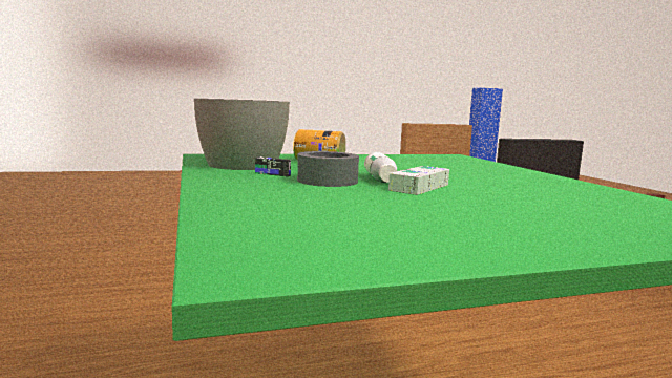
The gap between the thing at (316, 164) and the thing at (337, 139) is 15.7 cm.
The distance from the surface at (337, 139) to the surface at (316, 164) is 27.3 cm.
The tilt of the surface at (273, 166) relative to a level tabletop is 90°.
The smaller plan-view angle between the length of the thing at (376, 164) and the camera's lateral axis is 85°.
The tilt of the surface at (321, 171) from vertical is 0°.
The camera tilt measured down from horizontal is 11°.
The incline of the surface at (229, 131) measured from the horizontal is 81°.
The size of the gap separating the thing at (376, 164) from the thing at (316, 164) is 2.4 cm.
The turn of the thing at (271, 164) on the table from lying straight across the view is 19°.
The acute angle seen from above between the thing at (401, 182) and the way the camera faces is 35°.
